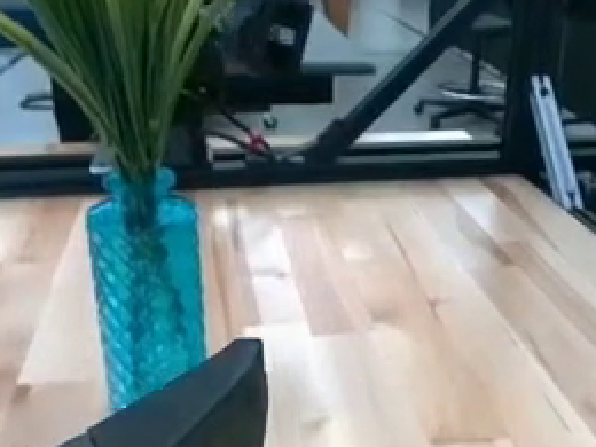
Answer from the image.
> Could you check which is nearer to the camera, pixel x=338, y=83 or pixel x=147, y=58?
Pixel x=147, y=58.
> In this picture, how far from the camera is pixel x=553, y=225? Use centimetres. Round it. Spell it out.
Sixty-six centimetres.
> How far is pixel x=147, y=58 from pixel x=553, y=225? Use centimetres. Round it. Spell it out.
Forty-five centimetres.
> Camera distance of pixel x=95, y=193? Use centimetres. Round it. Spell it out.
Seventy-four centimetres.
> From this vantage point, how far off is pixel x=354, y=111? Use centimetres. Round it. Spell it out.
Seventy-six centimetres.
> the depth at pixel x=393, y=349? Use centimetres. Round it. Spell it out.
Forty-seven centimetres.
